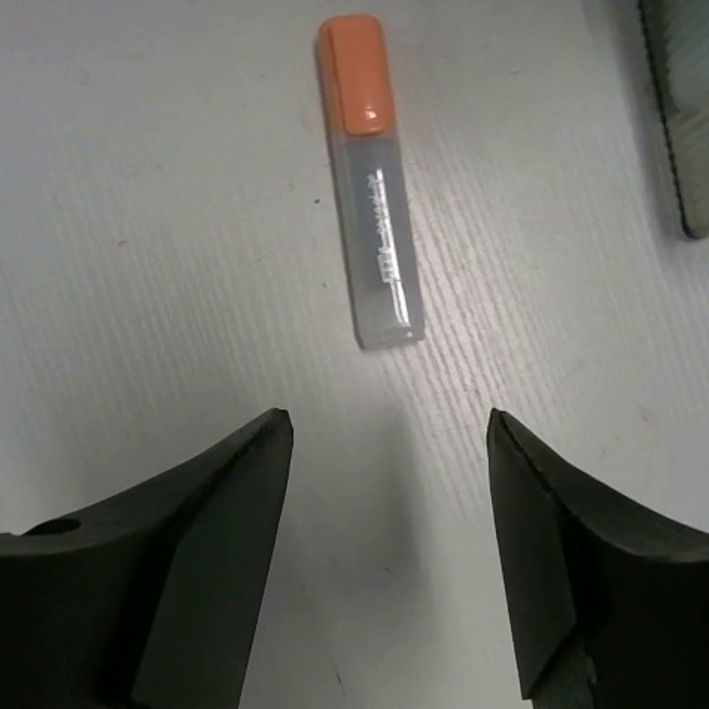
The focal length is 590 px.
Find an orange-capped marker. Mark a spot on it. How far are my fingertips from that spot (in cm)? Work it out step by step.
Where the fingertips would meet: pixel (388, 425), depth: about 14.9 cm
Orange-capped marker: pixel (350, 42), depth: about 19.9 cm
Forward = object depth - fingertip depth = 19.9 - 14.9 = 5.0 cm
Right of the fingertips: about -1.5 cm
Down from the fingertips: about -12.6 cm
Straight-line distance = sqrt(forward^2 + right^2 + down^2) = sqrt(5.0^2 + (-1.5)^2 + (-12.6)^2) = 13.6 cm
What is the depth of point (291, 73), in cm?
21.2
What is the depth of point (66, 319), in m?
0.201
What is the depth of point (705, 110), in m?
0.200
